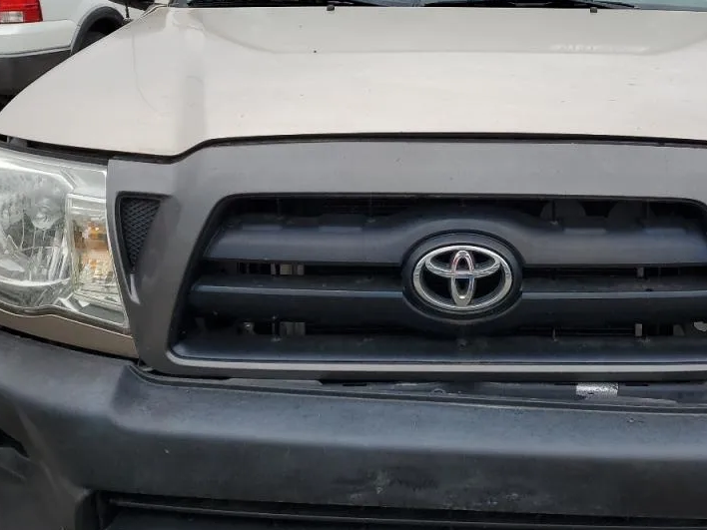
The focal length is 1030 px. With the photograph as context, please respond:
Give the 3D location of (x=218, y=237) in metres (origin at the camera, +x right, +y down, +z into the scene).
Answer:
(-0.23, -0.05, 1.82)

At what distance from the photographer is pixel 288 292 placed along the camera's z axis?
1.81 metres

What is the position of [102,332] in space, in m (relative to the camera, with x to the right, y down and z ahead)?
(-0.44, 0.12, 1.89)

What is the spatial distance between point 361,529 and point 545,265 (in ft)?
1.82

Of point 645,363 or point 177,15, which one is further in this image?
point 177,15

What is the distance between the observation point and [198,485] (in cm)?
177

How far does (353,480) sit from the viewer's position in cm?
172

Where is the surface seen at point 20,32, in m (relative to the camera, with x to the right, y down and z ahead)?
(-2.18, -1.53, 6.98)

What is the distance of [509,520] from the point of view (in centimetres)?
176

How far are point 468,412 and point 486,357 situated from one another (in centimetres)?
11

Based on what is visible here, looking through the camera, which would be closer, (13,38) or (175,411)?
(175,411)

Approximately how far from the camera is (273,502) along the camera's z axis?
5.90ft

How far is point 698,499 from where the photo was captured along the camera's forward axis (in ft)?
5.48

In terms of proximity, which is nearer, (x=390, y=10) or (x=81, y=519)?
(x=81, y=519)

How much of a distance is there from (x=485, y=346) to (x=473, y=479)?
0.81ft

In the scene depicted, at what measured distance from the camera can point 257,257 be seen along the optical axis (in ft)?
5.91

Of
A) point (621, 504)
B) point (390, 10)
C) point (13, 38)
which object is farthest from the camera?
point (13, 38)

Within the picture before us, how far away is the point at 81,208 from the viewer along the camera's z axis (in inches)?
74.2

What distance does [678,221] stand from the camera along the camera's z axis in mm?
1763

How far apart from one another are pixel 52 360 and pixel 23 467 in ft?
0.65

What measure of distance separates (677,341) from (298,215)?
71 cm

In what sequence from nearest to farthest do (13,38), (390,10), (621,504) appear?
(621,504)
(390,10)
(13,38)

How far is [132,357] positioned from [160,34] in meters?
1.04
